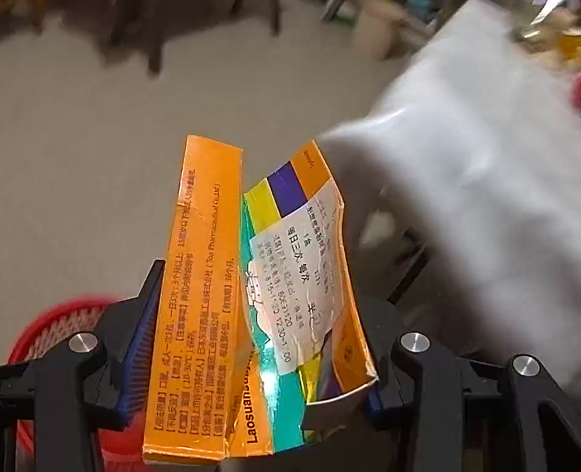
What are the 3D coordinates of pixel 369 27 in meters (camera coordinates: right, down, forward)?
(0.443, -1.074, 1.804)

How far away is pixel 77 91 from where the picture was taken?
3.736ft

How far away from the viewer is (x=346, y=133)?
8.04 inches

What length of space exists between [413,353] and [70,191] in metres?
1.043

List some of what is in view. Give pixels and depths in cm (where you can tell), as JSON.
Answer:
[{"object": "red basket", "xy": [61, 334]}, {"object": "torn orange carton", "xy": [200, 302], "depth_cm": 9.7}]

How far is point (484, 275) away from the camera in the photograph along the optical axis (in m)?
0.194

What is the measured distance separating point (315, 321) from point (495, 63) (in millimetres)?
403

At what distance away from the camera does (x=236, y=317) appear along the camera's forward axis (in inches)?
3.86

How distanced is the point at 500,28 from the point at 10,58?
5.382 ft

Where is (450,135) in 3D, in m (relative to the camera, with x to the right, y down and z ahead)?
(0.098, -0.057, 0.215)

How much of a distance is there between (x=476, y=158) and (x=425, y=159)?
39 mm

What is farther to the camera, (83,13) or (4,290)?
(83,13)

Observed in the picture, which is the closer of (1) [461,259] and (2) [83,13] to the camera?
(1) [461,259]

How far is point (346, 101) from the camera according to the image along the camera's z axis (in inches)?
61.62

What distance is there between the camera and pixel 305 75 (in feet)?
5.254

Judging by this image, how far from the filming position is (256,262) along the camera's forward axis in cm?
12.1

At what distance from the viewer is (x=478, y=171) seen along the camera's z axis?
0.667 feet

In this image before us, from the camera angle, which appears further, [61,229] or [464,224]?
[61,229]
